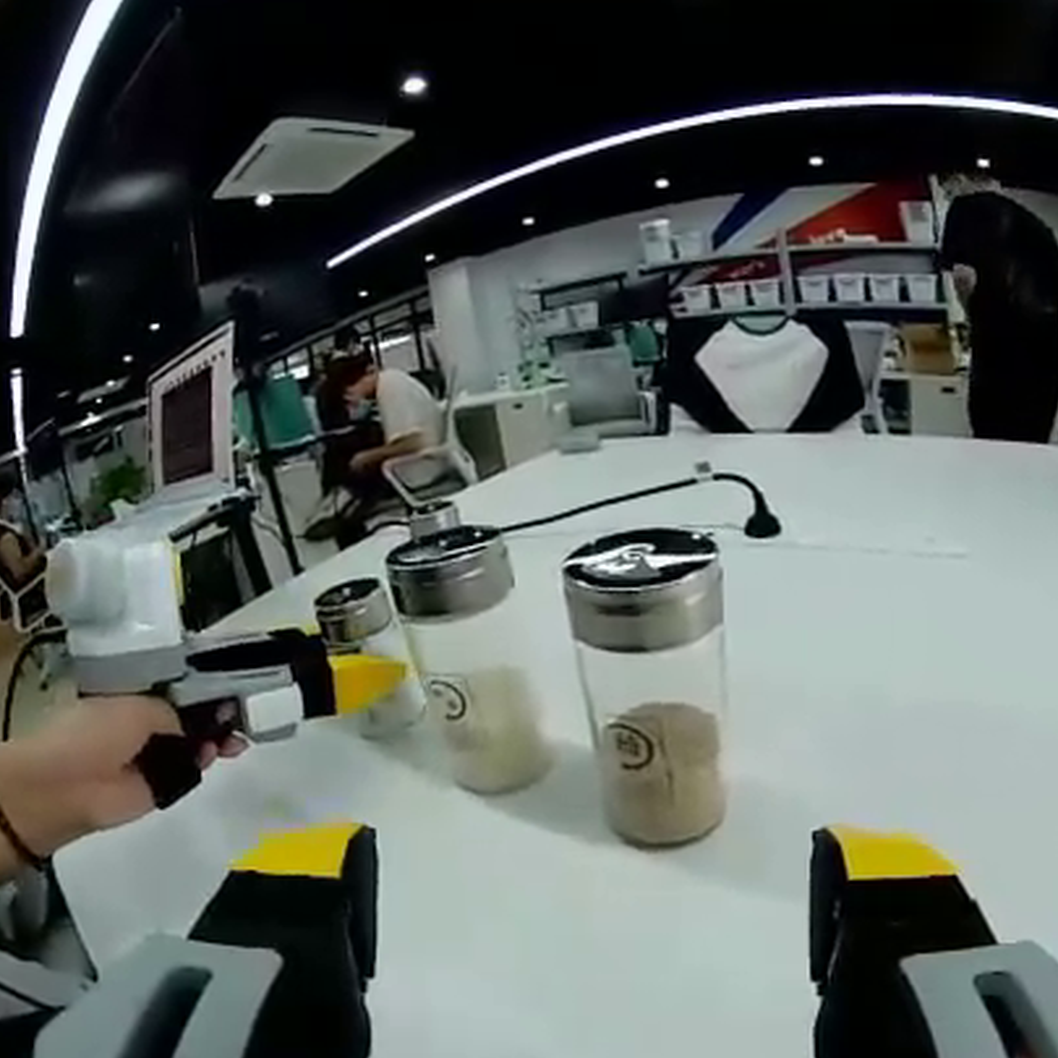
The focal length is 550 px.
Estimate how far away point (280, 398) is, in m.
1.575
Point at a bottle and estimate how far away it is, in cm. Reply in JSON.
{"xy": [641, 589], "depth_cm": 16.2}
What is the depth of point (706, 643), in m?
0.175
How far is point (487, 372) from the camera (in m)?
5.902
